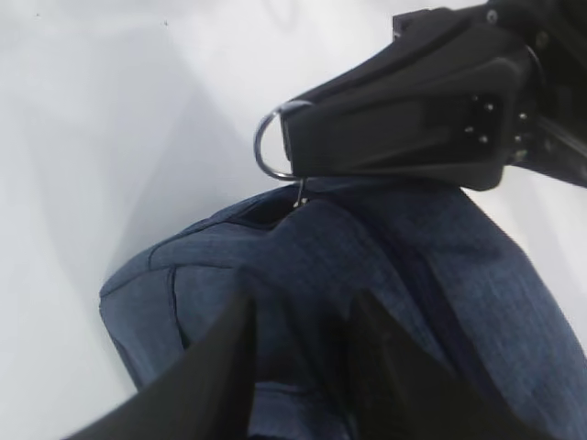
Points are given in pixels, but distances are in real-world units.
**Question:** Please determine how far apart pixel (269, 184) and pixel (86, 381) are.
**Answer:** Around 160 mm

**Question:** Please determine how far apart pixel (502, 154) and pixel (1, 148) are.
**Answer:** Around 243 mm

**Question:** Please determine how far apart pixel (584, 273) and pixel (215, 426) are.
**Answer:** Around 522 mm

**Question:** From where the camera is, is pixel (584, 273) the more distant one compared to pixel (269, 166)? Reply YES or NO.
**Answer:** YES

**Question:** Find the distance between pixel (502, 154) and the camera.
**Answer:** Around 145 mm

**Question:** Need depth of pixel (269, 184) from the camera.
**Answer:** Around 314 mm

